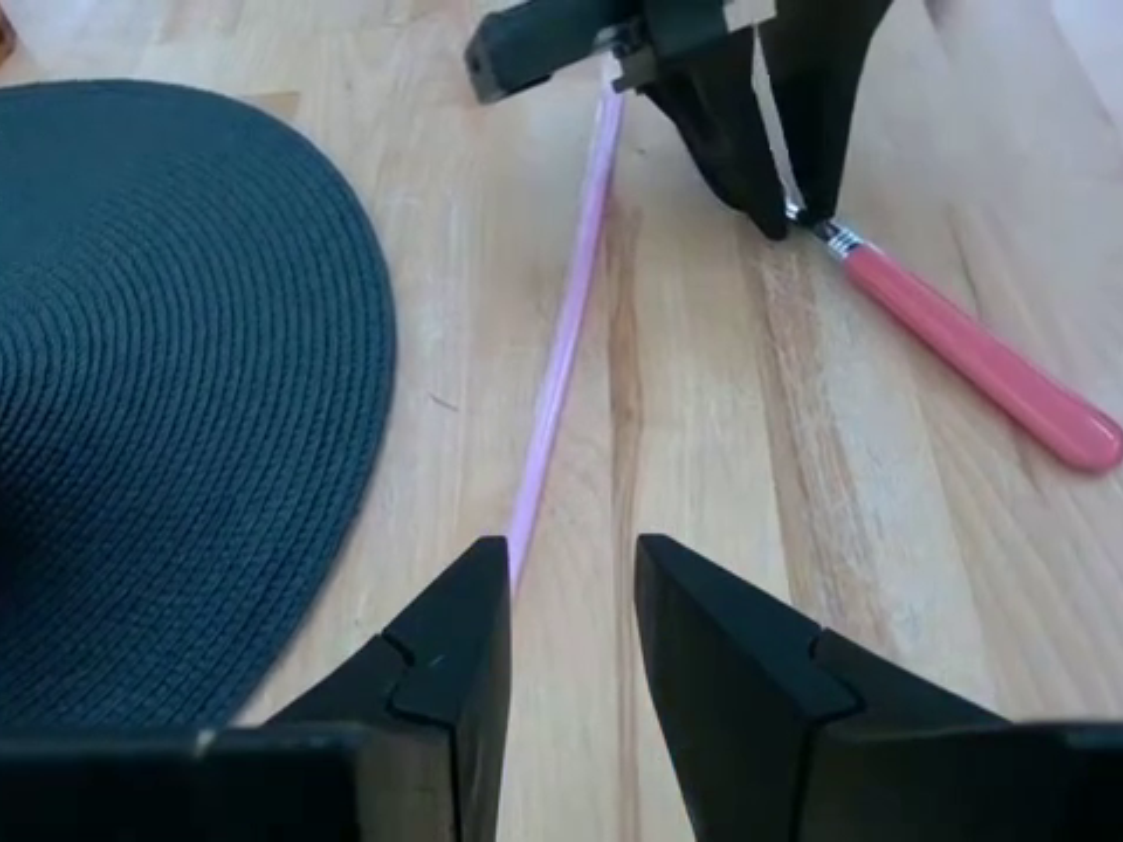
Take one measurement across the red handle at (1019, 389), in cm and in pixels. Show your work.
Real size: about 9.9 cm
Endpoints: (845, 258), (1117, 462)
Size in the image = sqrt((1117 - 845)^2 + (462 - 258)^2) = 340 px
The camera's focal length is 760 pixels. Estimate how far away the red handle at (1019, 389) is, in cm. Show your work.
Depth = focal length * real size / size in the image = 760 * 9.9 / 340 = 22.1 cm
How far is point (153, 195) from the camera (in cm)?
32.4
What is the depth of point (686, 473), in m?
0.231
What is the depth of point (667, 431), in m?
0.239
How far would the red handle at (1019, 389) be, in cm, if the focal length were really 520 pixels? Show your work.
Depth = focal length * real size / size in the image = 520 * 9.9 / 340 = 15.1 cm
